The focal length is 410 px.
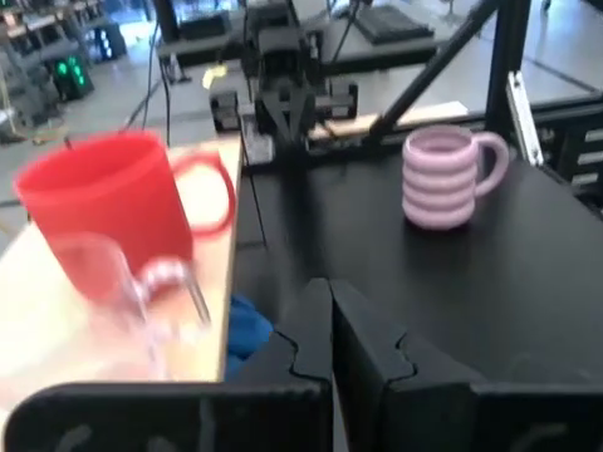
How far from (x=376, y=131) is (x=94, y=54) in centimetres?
536.8

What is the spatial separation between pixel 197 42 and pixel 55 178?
93.6 centimetres

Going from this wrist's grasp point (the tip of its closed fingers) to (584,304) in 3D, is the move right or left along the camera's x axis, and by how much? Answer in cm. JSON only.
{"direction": "right", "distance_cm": 26.8}

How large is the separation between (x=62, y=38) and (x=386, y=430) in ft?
18.383

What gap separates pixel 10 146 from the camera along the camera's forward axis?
3.566 m

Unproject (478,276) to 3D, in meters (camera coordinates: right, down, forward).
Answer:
(0.192, 0.056, 0.446)

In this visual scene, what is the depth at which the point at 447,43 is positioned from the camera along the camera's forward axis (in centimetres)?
64.6

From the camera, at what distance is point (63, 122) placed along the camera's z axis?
12.470 feet

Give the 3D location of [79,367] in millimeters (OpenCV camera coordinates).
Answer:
(-82, 52, 146)

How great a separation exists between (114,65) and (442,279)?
18.658 feet

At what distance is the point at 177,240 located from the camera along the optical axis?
0.258 meters

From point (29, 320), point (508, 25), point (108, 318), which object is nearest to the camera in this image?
point (108, 318)

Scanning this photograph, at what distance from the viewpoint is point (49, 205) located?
0.664ft

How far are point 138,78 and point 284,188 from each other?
4.735m

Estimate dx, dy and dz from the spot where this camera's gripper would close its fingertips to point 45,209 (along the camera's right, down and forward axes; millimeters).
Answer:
(-139, -29, 95)

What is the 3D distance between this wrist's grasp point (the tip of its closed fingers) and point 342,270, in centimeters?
37.8

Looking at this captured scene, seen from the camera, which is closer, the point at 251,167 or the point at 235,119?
the point at 235,119

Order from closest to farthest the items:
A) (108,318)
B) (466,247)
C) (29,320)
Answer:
(108,318) → (29,320) → (466,247)

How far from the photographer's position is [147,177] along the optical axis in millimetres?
227

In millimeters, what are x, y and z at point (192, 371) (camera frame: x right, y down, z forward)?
(-58, 78, 216)

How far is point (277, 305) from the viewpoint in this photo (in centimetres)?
45.2

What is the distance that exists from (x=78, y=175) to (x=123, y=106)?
4167 millimetres

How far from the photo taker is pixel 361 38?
1.149 meters

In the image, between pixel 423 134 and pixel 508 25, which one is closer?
pixel 423 134

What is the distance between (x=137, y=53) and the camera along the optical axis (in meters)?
5.256

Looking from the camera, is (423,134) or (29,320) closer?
(29,320)

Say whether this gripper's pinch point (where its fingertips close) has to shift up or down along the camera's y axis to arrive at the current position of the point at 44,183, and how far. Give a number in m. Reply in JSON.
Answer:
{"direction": "up", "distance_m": 0.045}
